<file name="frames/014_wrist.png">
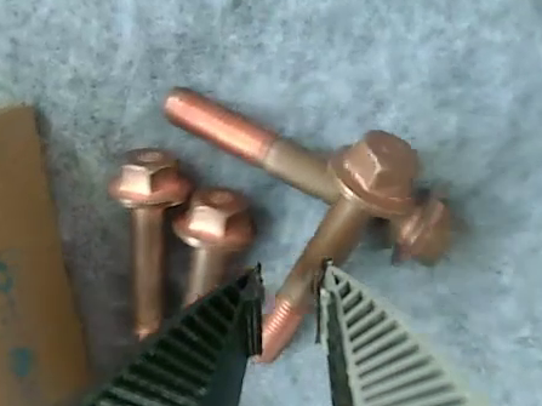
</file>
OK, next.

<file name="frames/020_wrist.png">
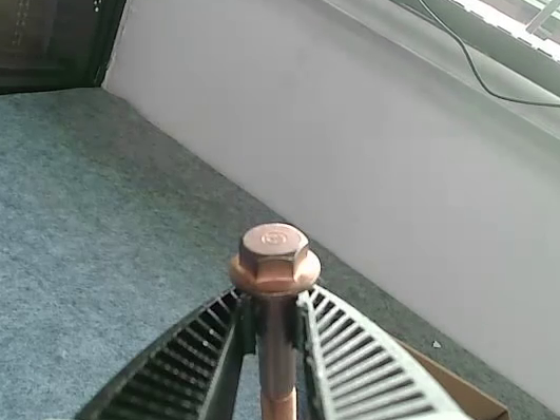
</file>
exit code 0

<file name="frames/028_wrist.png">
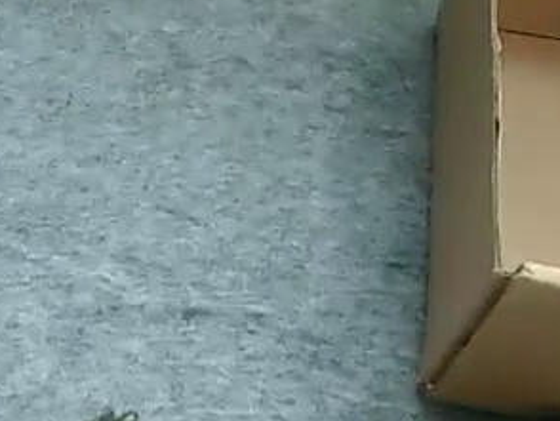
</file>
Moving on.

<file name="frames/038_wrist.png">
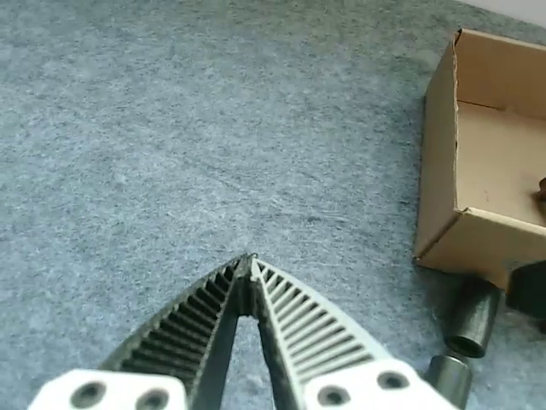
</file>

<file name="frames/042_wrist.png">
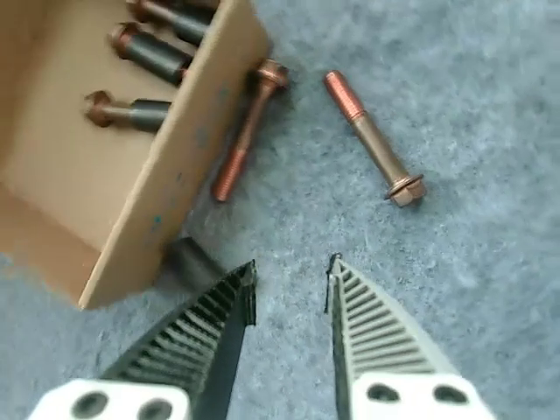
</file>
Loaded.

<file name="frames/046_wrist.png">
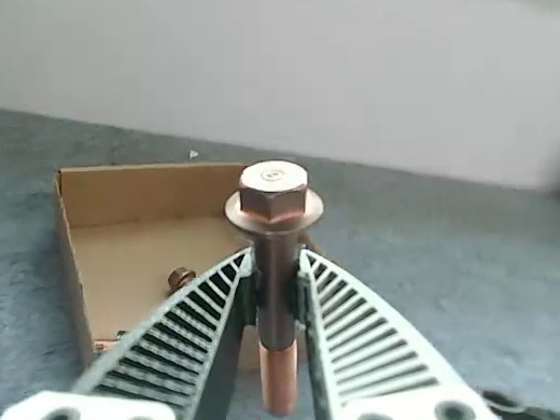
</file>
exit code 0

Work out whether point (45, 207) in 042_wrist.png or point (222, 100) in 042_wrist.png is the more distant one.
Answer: point (45, 207) in 042_wrist.png
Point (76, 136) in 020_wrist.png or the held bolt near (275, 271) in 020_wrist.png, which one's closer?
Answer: the held bolt near (275, 271) in 020_wrist.png
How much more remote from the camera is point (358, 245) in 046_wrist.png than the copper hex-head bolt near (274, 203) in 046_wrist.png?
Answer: 32.8 cm
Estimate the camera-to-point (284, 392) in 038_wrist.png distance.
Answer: 8.3 cm
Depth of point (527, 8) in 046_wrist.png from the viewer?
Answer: 46.7 cm
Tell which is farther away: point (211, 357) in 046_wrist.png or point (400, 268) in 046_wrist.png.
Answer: point (400, 268) in 046_wrist.png
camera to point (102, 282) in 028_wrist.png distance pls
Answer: 21.8 cm
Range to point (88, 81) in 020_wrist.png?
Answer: 65.3 cm
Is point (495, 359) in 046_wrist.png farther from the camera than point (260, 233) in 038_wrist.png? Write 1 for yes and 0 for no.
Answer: 1
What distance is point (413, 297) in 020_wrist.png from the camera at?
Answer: 54.2 cm
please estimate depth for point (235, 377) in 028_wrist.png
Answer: 20.6 cm
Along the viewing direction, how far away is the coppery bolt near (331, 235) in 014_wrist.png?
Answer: 12.0 cm
